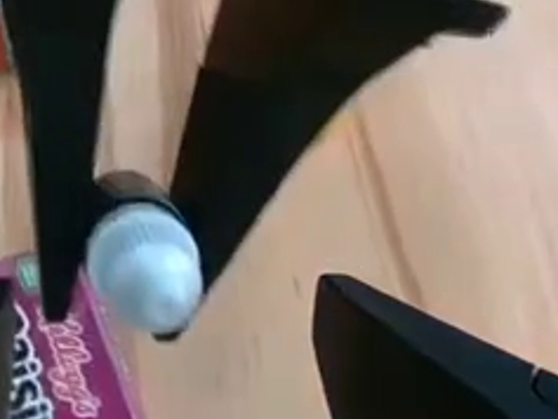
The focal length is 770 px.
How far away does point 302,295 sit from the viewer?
28.3cm

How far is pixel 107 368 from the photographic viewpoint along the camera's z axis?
0.710 feet

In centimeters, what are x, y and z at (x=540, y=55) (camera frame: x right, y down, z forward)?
(10.7, -6.6, 35.4)

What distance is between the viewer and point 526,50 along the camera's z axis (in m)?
0.35

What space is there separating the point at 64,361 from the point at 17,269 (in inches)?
1.26

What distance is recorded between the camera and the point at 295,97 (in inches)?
5.10

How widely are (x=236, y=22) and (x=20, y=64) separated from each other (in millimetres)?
49

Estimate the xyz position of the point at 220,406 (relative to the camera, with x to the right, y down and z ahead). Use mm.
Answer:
(-20, 65, 259)

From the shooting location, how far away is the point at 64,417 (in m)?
0.21

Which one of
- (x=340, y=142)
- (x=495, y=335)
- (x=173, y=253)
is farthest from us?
(x=340, y=142)

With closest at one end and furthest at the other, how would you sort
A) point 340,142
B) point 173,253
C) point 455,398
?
point 455,398
point 173,253
point 340,142

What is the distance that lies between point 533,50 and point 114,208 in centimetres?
27.2

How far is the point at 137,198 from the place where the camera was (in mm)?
128

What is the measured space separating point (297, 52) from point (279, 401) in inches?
6.50

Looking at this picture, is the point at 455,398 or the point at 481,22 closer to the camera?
the point at 455,398

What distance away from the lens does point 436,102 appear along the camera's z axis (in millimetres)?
332

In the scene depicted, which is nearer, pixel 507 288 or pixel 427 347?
pixel 427 347

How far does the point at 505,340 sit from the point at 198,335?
10.7 centimetres

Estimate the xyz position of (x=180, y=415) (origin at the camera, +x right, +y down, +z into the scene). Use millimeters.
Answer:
(-33, 68, 255)

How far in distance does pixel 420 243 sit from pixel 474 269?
0.068 feet

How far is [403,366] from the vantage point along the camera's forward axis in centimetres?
8.7

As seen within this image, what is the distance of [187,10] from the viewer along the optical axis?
331 mm
